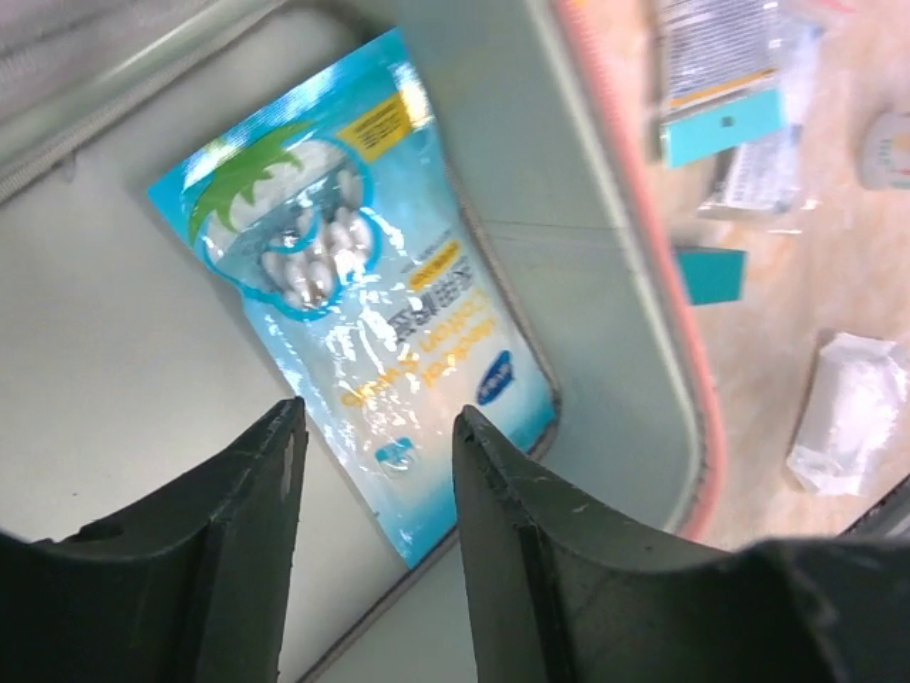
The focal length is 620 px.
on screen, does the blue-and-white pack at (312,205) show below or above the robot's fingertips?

above

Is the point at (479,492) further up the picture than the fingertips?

no

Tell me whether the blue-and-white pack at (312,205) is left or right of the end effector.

left

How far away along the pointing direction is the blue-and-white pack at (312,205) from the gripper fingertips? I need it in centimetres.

7.4

